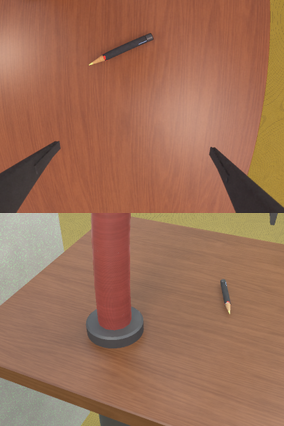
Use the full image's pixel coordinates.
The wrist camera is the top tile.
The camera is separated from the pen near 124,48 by 25.1 centimeters.
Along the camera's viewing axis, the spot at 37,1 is 24.2 centimeters out.
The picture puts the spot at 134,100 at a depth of 28.1 centimeters.
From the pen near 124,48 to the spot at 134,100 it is 7.5 centimeters.
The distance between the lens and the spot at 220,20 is 24.5 centimeters.
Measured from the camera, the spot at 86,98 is 28.1 centimeters away.
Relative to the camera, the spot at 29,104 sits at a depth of 28.6 centimeters.
